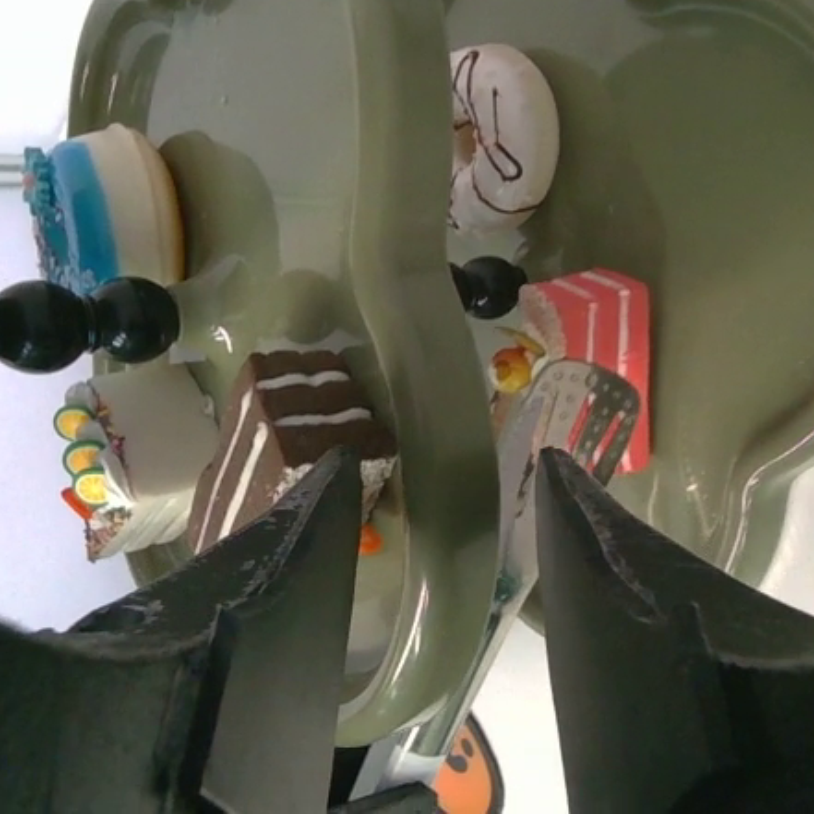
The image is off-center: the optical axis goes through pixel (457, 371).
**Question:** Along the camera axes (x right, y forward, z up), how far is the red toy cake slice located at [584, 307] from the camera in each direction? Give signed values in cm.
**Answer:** [3.7, 23.3, 1.9]

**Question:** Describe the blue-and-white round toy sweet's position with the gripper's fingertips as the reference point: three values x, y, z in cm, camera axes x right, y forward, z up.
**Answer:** [-9.8, 7.2, 6.7]

